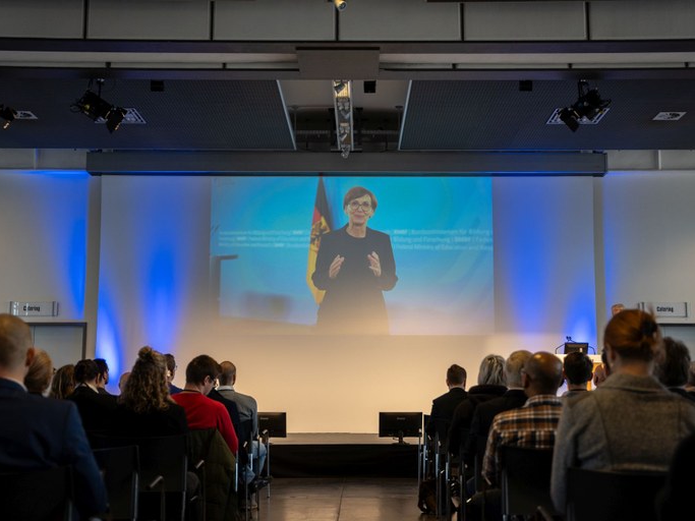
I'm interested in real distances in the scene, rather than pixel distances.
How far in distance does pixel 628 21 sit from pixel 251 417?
176 inches

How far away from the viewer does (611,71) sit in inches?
268

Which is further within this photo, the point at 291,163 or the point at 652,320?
the point at 291,163

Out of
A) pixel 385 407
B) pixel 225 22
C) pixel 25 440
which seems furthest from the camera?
pixel 385 407

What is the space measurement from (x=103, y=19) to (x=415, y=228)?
536 cm

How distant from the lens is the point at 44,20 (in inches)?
239

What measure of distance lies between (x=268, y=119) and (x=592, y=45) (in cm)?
399

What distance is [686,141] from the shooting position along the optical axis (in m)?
9.54

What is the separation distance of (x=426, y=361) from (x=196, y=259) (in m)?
3.44

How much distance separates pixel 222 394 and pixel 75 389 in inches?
72.7

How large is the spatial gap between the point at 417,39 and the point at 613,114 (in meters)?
3.39

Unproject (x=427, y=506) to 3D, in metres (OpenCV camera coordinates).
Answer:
(0.71, 2.18, 6.71)

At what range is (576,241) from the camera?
10.4 metres

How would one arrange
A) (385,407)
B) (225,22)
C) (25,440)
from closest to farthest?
(25,440) → (225,22) → (385,407)

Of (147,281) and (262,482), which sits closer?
(262,482)

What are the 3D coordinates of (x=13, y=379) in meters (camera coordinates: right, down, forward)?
(-1.09, 0.39, 2.48)

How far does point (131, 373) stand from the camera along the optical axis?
13.5 ft

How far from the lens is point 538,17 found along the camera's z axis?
19.8 feet

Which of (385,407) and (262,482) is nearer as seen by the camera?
(262,482)

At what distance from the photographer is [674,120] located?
863 centimetres

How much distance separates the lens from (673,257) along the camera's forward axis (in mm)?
10673

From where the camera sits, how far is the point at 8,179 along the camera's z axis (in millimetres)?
10956

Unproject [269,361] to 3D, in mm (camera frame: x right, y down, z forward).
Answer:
(-1060, 1370, 10269)
